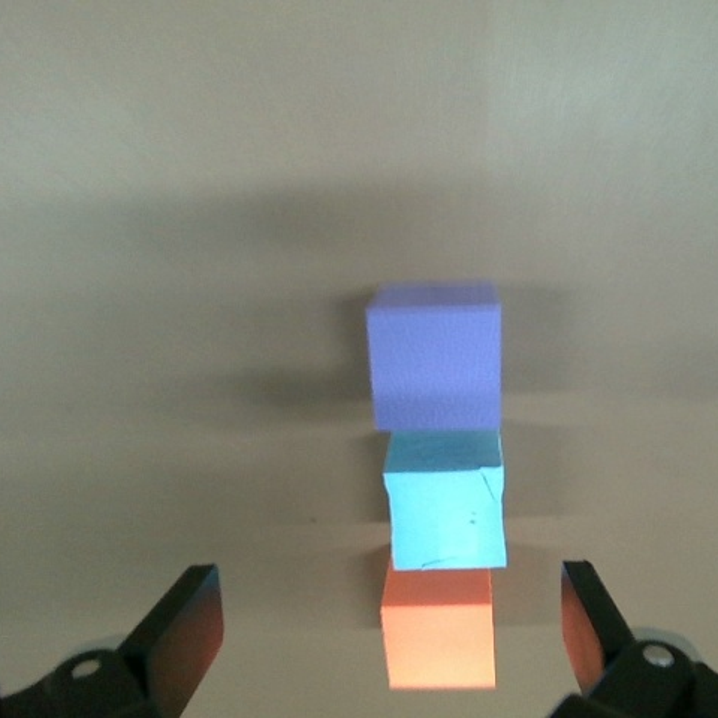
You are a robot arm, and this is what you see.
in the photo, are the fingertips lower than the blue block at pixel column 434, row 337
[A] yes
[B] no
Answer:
[A]
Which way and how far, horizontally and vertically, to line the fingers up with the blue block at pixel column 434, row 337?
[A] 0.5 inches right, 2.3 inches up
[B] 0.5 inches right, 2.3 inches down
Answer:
[A]
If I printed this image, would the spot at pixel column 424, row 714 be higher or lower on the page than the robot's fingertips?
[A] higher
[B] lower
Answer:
[B]
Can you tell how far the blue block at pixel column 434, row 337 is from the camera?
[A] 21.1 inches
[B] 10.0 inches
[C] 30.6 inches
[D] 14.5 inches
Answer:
[B]
